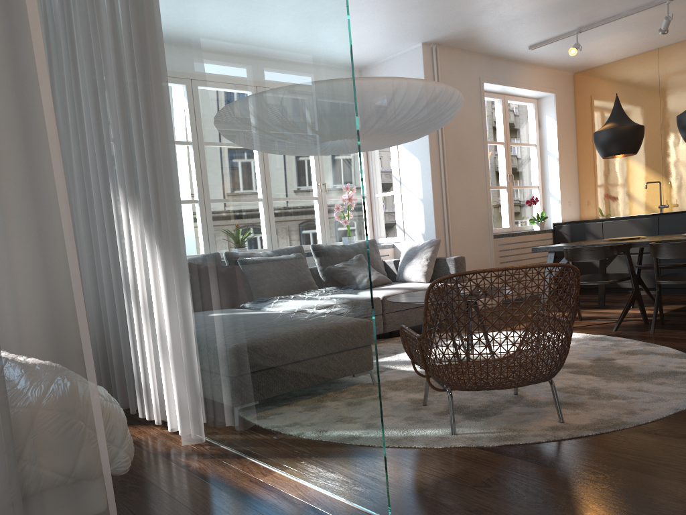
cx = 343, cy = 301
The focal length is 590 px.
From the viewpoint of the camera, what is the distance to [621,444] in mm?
2292

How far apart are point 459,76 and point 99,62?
4328 millimetres

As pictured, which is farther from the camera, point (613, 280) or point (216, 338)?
point (613, 280)

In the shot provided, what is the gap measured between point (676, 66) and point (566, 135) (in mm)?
1391

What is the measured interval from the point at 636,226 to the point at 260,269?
5.74 meters

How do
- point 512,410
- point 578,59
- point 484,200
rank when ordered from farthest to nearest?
point 578,59 → point 484,200 → point 512,410

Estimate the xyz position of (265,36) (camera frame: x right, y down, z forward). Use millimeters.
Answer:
(-263, -901, 2011)

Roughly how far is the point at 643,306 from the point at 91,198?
414cm

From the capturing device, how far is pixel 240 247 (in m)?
2.33

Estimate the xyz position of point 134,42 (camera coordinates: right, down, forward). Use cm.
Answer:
(-91, -114, 260)

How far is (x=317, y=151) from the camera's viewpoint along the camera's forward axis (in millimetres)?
1873

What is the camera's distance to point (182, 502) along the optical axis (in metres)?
2.12

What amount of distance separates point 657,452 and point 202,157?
2.12 m

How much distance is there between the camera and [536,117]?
25.0 ft

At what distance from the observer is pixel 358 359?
6.07ft

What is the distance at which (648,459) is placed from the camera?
2136 millimetres

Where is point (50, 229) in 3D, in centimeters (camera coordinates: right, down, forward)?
(-61, -15, 123)

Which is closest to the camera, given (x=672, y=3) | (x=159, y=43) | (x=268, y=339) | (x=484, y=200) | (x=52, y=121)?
(x=52, y=121)

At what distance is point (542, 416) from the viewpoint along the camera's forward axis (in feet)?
8.81

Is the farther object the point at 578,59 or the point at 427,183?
the point at 578,59

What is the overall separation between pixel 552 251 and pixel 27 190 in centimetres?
473

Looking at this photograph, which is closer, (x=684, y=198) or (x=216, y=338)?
(x=216, y=338)

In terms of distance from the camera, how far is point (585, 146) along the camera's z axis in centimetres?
770
